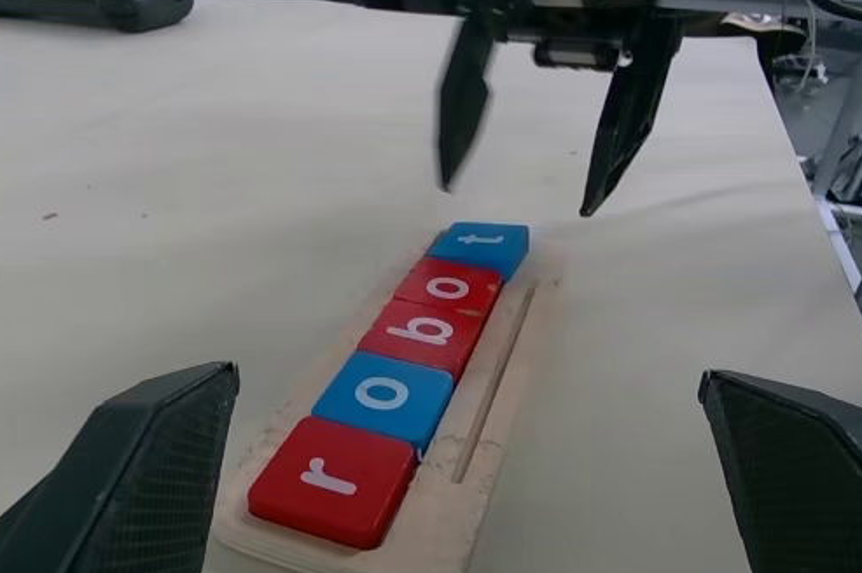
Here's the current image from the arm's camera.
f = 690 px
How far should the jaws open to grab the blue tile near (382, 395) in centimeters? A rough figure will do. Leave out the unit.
3

